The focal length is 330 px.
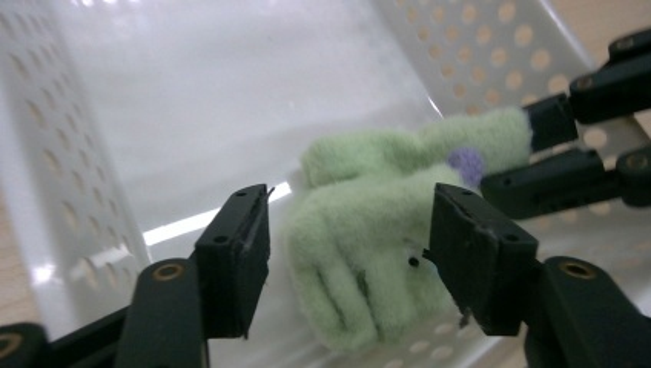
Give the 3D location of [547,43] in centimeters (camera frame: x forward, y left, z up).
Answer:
(15.6, -10.6, 6.6)

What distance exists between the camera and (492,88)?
0.187 meters

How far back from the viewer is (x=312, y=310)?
133 mm

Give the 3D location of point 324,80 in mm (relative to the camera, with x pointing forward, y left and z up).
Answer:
(201, -1, 62)

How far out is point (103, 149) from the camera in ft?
0.494

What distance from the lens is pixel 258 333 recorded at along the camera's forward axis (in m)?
0.147

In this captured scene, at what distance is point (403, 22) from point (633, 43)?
12.8 cm

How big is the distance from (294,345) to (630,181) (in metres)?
0.141

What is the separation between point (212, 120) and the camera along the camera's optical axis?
0.565 feet

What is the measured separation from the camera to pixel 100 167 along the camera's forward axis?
0.453 feet

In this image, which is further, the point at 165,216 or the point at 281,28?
the point at 281,28

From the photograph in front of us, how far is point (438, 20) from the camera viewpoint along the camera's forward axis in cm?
20.0

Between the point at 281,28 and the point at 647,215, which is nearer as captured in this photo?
the point at 647,215

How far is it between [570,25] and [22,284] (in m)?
0.428

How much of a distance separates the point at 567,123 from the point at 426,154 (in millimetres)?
55

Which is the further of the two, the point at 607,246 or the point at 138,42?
the point at 138,42

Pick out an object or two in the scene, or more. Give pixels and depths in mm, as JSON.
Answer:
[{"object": "glove", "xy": [369, 230], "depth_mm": 128}, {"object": "basket floor", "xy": [191, 100], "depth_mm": 173}]

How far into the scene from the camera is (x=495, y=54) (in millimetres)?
179
